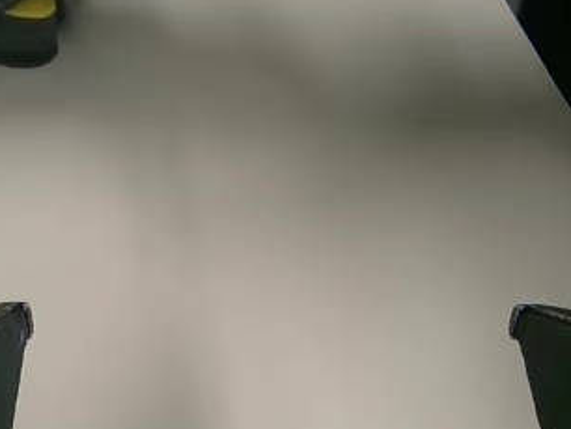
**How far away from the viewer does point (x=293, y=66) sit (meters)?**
approx. 0.278 m

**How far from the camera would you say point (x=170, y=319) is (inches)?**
approx. 8.3 in

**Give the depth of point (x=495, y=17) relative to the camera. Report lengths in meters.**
approx. 0.325 m

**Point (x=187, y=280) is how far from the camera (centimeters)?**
approx. 21.9 cm

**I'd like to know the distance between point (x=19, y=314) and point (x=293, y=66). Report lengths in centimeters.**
approx. 19.6 cm

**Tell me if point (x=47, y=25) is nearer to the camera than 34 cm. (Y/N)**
Y

